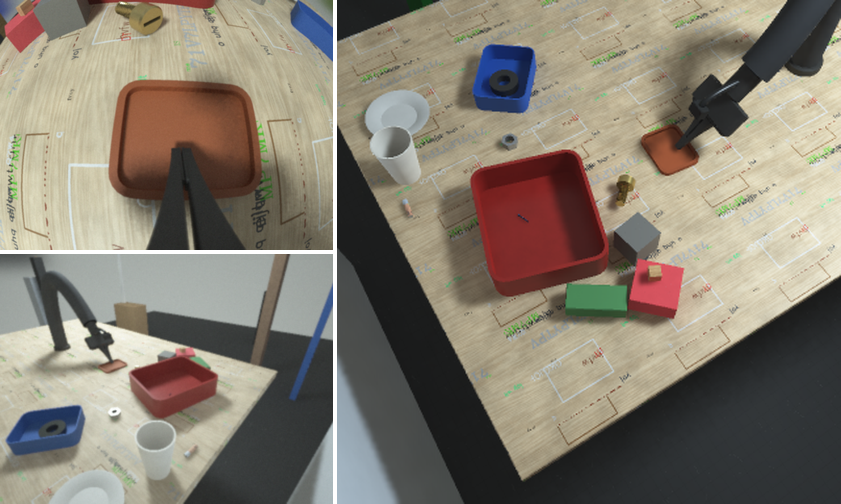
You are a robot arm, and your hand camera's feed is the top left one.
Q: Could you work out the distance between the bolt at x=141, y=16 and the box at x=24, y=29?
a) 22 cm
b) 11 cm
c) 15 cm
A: a
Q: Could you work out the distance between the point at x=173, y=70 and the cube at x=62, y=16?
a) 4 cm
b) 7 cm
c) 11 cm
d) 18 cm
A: d
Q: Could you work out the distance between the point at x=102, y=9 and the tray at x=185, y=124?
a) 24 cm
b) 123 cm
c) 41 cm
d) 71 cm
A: a
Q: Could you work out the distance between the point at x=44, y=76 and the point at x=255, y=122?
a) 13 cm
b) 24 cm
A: b
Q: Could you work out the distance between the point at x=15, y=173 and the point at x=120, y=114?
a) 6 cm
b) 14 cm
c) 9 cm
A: b
